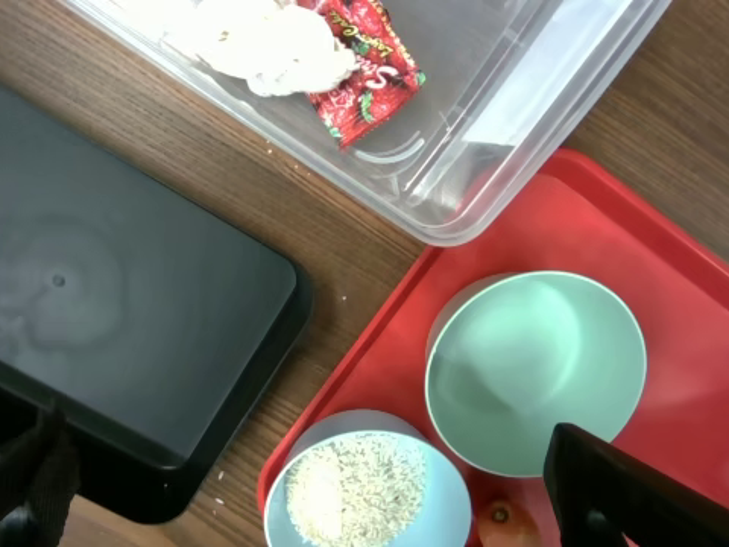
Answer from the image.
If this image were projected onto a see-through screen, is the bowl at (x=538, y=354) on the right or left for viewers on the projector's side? right
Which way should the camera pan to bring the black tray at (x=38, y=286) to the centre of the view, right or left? left
